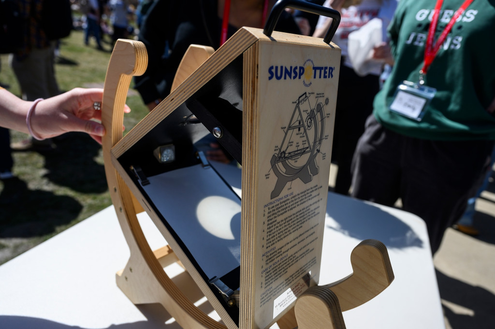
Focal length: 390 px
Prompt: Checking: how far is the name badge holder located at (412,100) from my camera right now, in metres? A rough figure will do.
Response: Close to 0.91 m.

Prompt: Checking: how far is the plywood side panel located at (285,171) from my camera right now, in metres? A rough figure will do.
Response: Close to 0.46 m.

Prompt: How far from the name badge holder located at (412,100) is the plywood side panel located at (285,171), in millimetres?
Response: It comes to 580 mm.

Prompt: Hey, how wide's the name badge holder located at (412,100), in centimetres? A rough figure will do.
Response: roughly 10 cm

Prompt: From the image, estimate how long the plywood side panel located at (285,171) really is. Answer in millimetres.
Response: Best guess, 342 mm.

